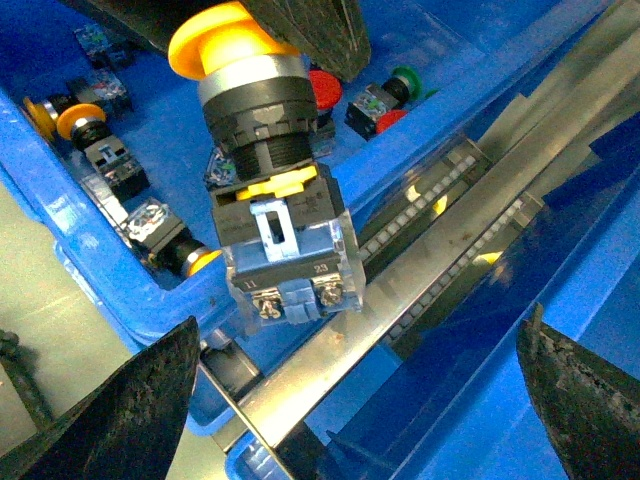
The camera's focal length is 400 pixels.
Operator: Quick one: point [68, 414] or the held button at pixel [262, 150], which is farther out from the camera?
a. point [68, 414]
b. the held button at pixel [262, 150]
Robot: b
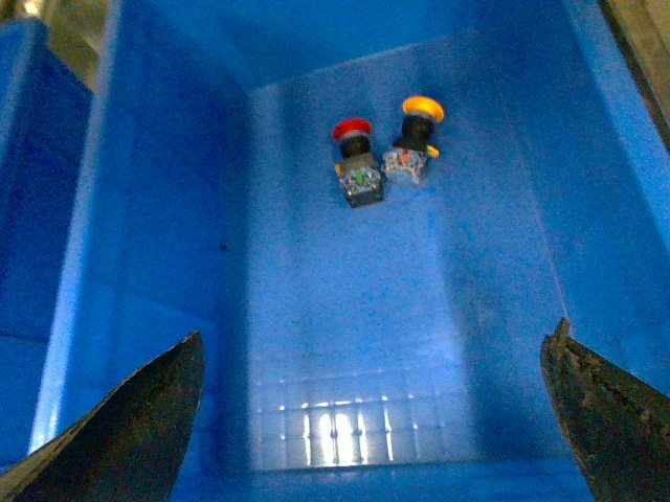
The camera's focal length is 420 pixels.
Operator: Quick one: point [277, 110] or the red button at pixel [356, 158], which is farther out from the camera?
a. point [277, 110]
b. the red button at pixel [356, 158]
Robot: a
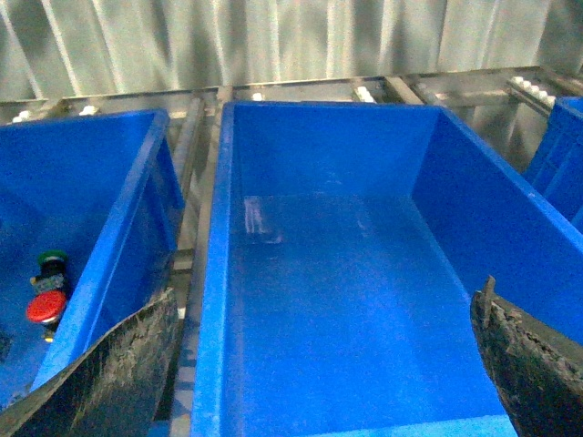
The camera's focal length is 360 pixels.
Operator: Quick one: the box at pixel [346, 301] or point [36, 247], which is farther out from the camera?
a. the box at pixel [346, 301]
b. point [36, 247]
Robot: b
